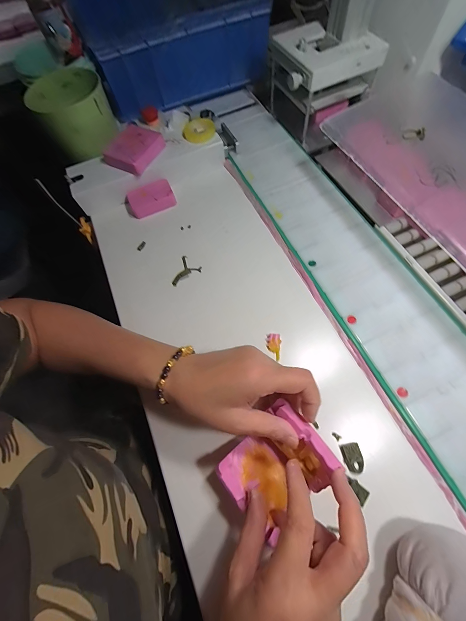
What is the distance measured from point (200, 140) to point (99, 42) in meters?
0.209

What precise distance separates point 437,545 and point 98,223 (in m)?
0.573

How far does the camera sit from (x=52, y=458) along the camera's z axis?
20.0cm

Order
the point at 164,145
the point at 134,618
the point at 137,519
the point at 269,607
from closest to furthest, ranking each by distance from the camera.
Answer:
the point at 269,607 < the point at 134,618 < the point at 137,519 < the point at 164,145

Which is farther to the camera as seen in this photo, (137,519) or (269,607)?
(137,519)

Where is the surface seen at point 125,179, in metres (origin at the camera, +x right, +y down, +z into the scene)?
(-0.172, -0.210, 0.429)

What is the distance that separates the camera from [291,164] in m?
0.451

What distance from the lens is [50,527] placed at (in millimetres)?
177

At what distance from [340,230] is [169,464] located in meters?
0.377

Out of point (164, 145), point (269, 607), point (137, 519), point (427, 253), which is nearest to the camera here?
point (269, 607)

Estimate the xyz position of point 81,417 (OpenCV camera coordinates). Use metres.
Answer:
(-0.247, 0.173, 0.436)

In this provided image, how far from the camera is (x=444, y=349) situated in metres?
0.309

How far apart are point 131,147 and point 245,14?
33.4 centimetres

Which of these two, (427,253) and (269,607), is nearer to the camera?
(269,607)

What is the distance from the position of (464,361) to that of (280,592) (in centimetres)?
29.2

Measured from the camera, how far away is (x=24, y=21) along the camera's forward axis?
2.171ft

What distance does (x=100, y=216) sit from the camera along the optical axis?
1.508 feet

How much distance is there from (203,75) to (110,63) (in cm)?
18.6

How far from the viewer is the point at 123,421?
0.423 meters

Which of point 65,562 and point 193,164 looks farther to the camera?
point 193,164

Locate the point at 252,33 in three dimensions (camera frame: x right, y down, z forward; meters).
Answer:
(0.037, -0.533, 0.517)

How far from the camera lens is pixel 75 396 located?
43.2cm

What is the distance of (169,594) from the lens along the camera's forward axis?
0.908ft
